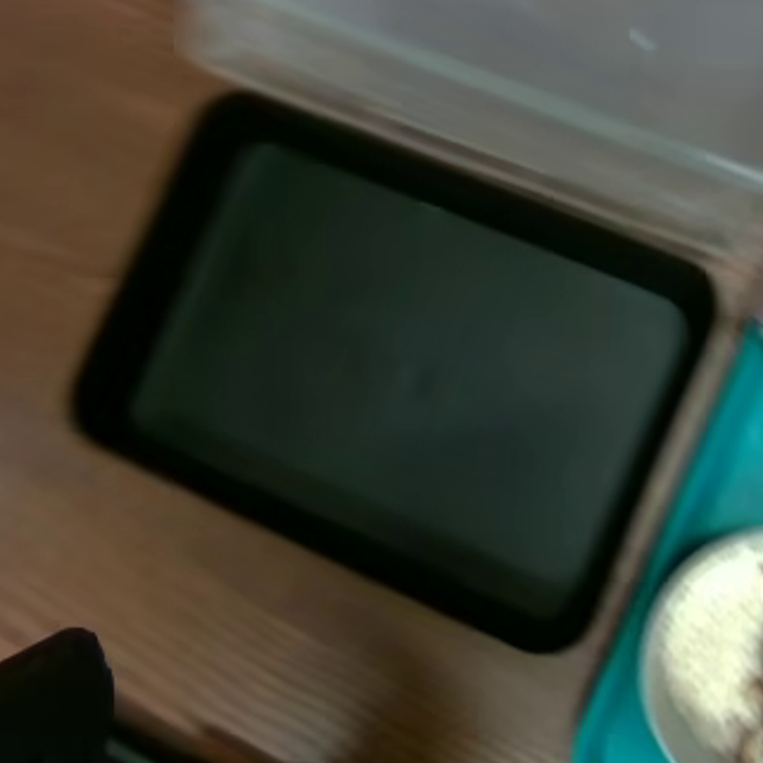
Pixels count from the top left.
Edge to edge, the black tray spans 27.1 centimeters.
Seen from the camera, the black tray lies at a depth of 38.8 centimeters.
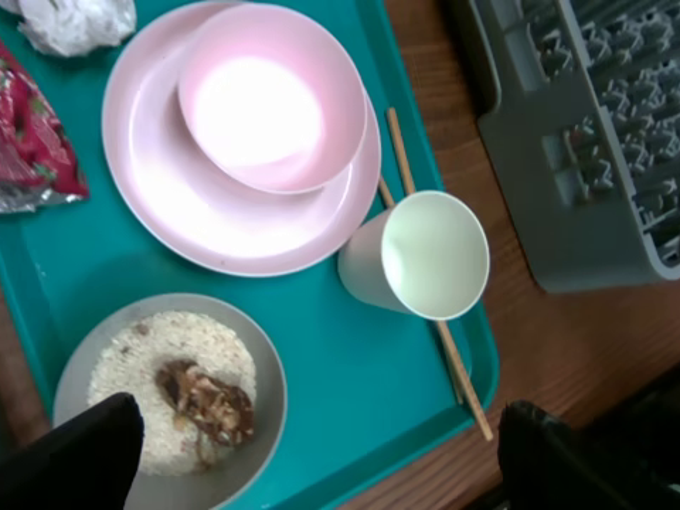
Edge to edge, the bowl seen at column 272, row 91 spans 12.3 centimeters.
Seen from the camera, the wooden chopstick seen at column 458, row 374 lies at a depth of 35.4 centimeters.
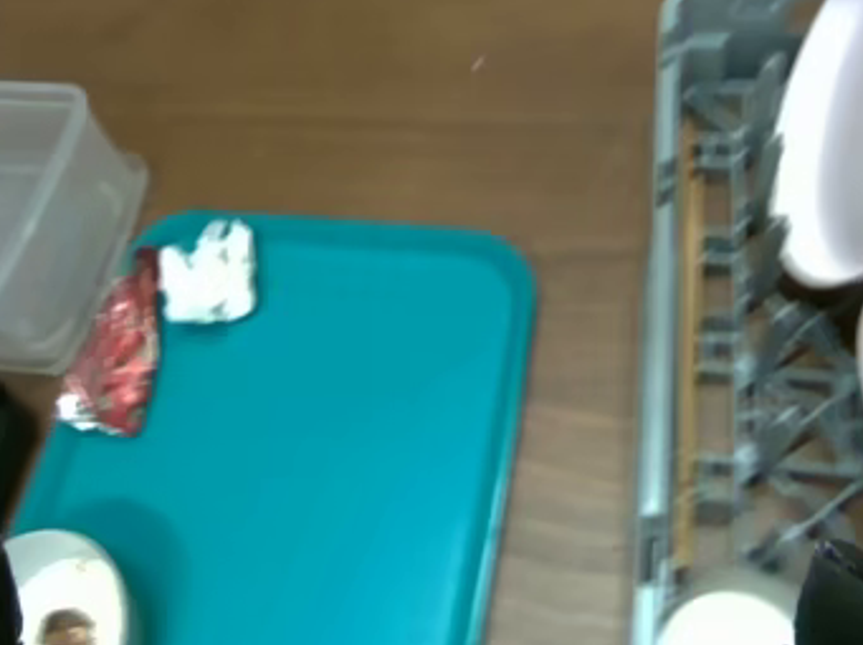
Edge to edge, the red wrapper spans 4.7 centimeters.
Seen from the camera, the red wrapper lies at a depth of 54.2 centimeters.
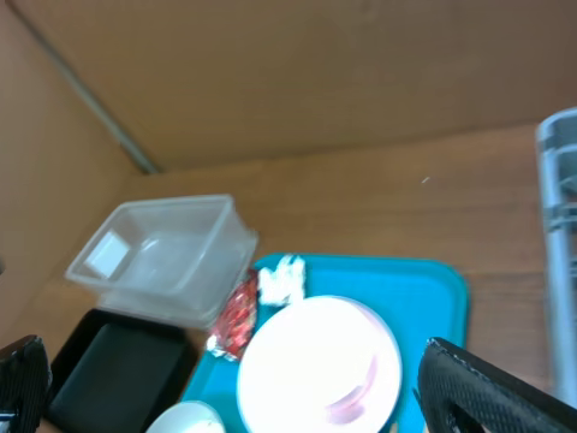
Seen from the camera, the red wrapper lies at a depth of 53.0 centimeters.
